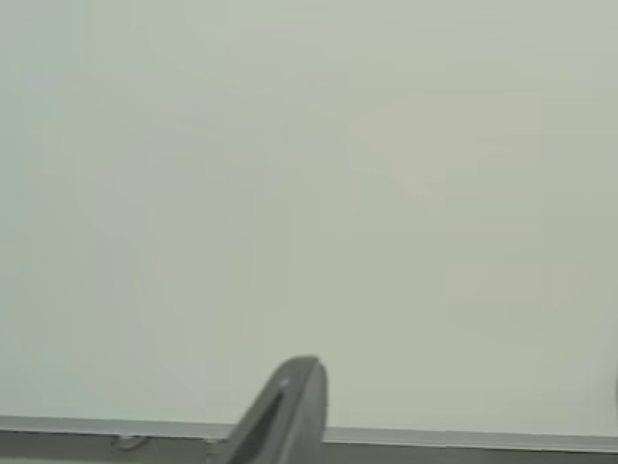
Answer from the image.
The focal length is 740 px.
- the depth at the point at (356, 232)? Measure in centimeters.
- Its depth is about 59 centimeters.
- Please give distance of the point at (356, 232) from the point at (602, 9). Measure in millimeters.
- Somewhere around 243 millimeters.
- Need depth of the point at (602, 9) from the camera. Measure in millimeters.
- I'd estimate 478 millimeters.
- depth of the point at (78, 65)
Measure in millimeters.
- I'd estimate 592 millimeters.
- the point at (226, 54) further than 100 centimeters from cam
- No.
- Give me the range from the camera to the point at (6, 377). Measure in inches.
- That's 30 inches.
